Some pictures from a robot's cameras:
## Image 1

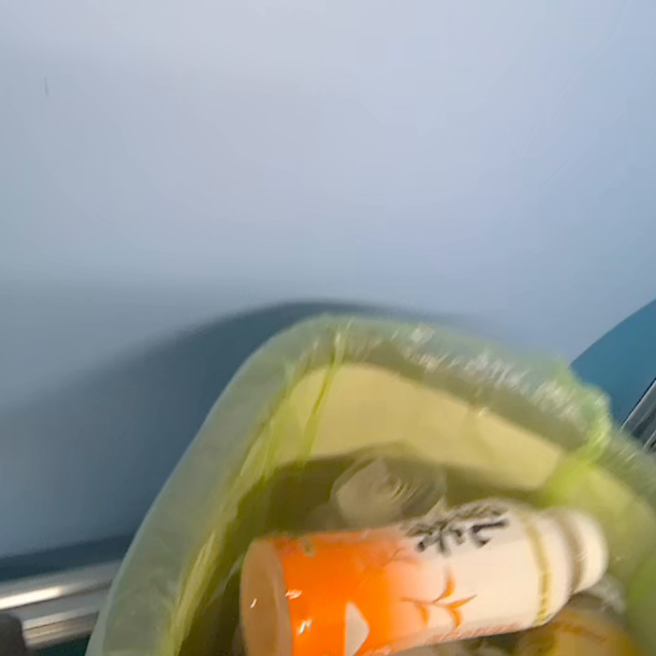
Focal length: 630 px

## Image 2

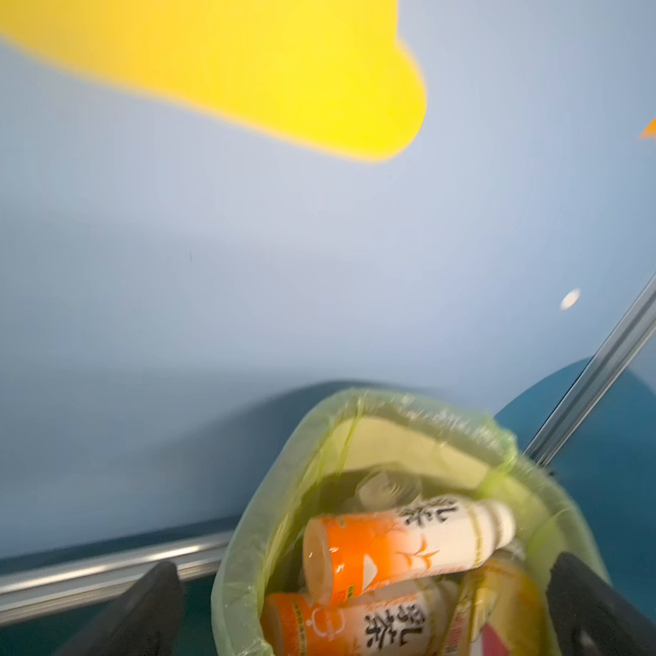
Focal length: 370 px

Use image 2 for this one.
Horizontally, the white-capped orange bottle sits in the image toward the right.
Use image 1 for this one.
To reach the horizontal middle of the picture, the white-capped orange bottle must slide left.
